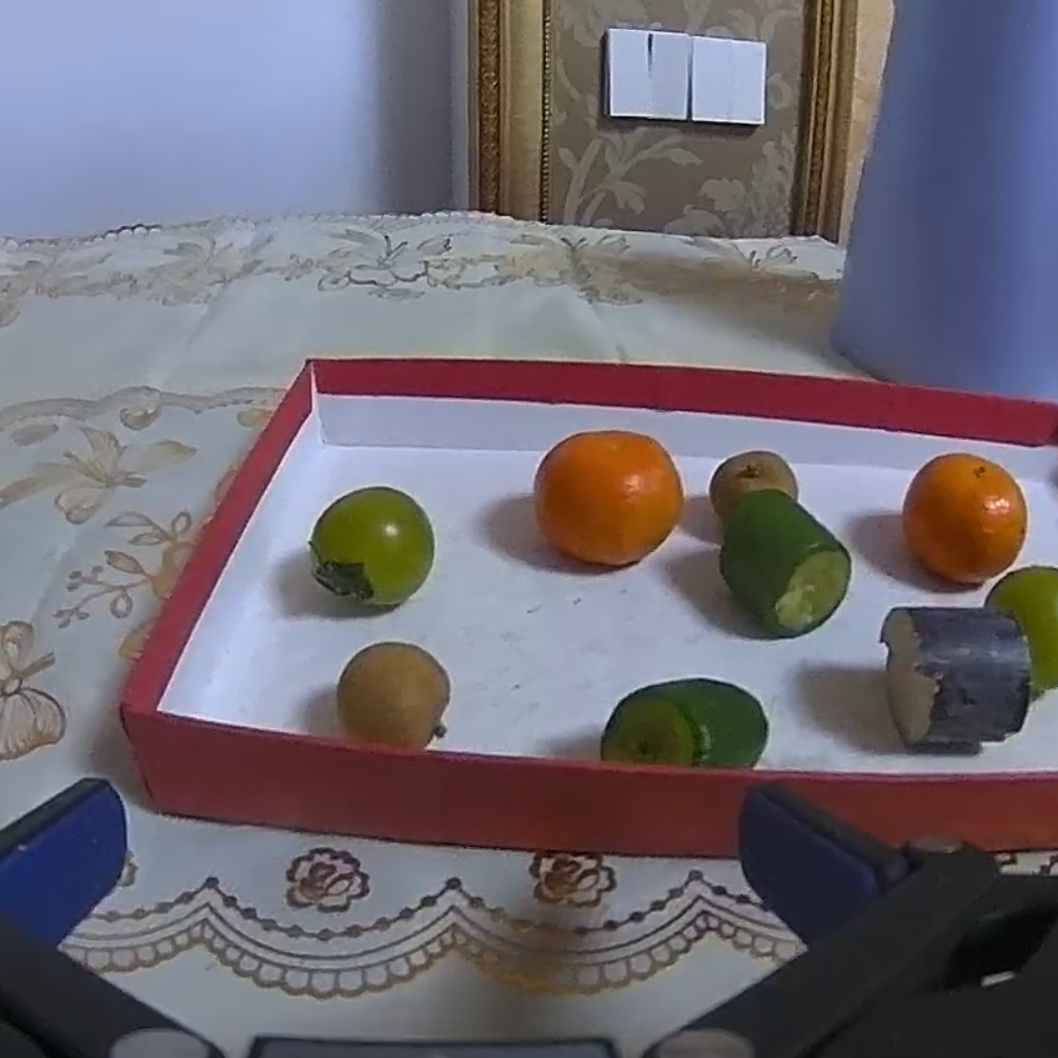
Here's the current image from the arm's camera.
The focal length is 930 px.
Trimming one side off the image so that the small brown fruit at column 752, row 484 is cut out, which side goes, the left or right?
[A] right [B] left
[A] right
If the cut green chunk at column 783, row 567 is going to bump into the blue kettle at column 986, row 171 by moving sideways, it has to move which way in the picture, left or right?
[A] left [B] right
[B] right
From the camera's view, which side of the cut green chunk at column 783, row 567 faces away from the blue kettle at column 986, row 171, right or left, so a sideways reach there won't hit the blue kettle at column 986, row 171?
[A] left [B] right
[A] left
